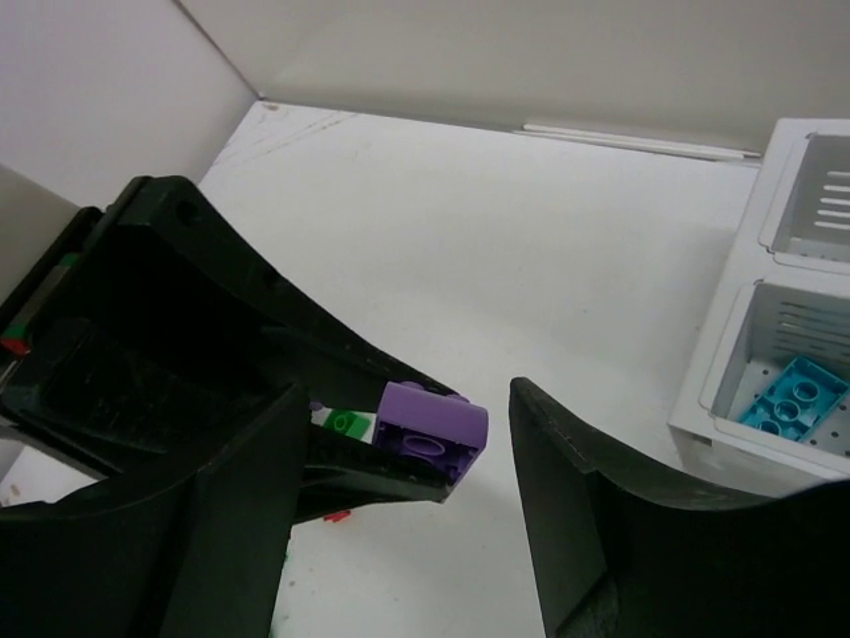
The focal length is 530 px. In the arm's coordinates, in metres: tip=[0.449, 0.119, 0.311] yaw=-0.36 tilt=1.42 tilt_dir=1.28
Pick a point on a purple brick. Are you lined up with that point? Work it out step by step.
Purple brick: at (438, 431)
Where the gripper would land if it went straight down: (413, 393)
Offset right in the picture ≈ 0.006 m
Offset up in the picture ≈ -0.012 m
Picture right, in the arm's axes = (cos(yaw), sin(yaw)) = (cos(-0.36), sin(-0.36)) = (0.936, -0.352)
Picture up, in the arm's axes = (-sin(yaw), cos(yaw)) = (0.352, 0.936)
Move = offset right * picture right + offset up * picture up = 0.006 * (0.936, -0.352) + (-0.012) * (0.352, 0.936) = (0.001, -0.013) m
New position = tip + move = (0.449, 0.119) + (0.001, -0.013) = (0.450, 0.106) m
Length of the move = sqrt(0.001^2 + (-0.013)^2) = 0.013 m
Lined up (within 0.02 m)? 0.013 < 0.02, so yes
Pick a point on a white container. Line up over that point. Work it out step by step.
White container: at (780, 306)
Where the gripper would land if it went straight down: (413, 393)
Offset right in the picture ≈ 0.132 m
Offset up in the picture ≈ 0.085 m
Picture right, in the arm's axes = (cos(yaw), sin(yaw)) = (cos(-0.36), sin(-0.36)) = (0.936, -0.352)
Picture up, in the arm's axes = (-sin(yaw), cos(yaw)) = (0.352, 0.936)
Move = offset right * picture right + offset up * picture up = 0.132 * (0.936, -0.352) + 0.085 * (0.352, 0.936) = (0.153, 0.033) m
New position = tip + move = (0.449, 0.119) + (0.153, 0.033) = (0.602, 0.152) m
Length of the move = sqrt(0.153^2 + 0.033^2) = 0.157 m
Lined up already (within 0.02 m)? 0.157 >= 0.02, so no
